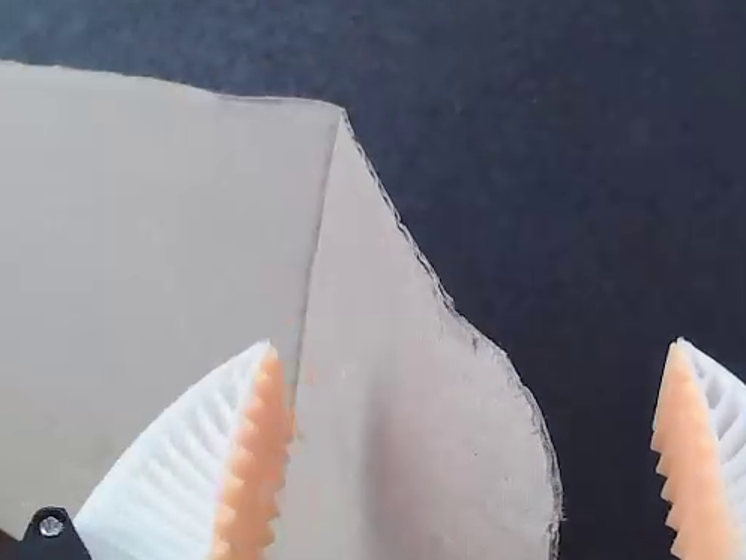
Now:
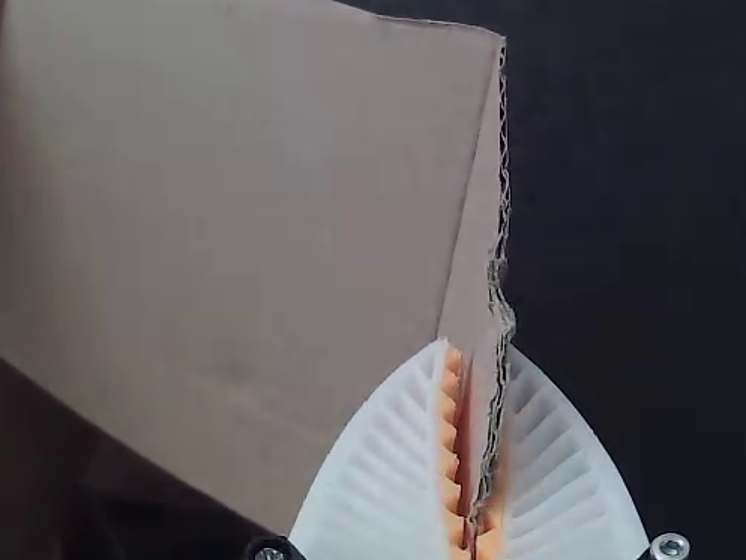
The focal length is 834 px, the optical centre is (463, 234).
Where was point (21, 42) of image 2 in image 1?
out of view
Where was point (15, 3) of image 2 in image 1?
out of view
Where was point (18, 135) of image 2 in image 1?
out of view
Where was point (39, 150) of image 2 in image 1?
out of view
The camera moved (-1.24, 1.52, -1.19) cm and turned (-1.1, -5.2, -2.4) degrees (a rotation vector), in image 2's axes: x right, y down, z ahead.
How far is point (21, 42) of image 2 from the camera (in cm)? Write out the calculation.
In image 1: out of view, so can't triangulate
Estimated depth ≈ 21.6 cm
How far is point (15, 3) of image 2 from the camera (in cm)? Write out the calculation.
In image 1: out of view, so can't triangulate
Estimated depth ≈ 21.6 cm
